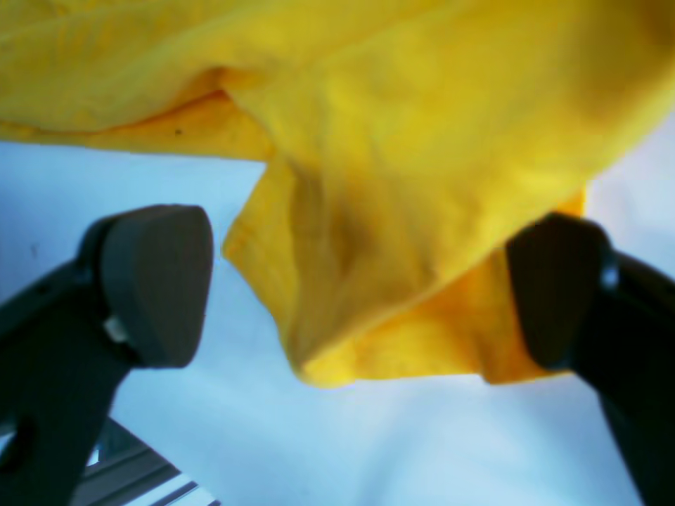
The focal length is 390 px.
camera-to-point at <188, 416> distance ... 0.216 metres
the point at <467, 388> camera range ... 0.125 metres
deeper of the point at <330, 352> and the point at <234, 299> ... the point at <234, 299>
distance from camera to the point at <49, 166> ... 0.312 metres
distance between the point at <330, 352> and the point at <188, 416> ... 0.118 metres
the point at <589, 464> z distance from camera ... 0.106 metres
the point at <541, 171> distance from viewpoint ... 0.109 metres
the point at <589, 464> / the point at <49, 166> distance ... 0.384 metres
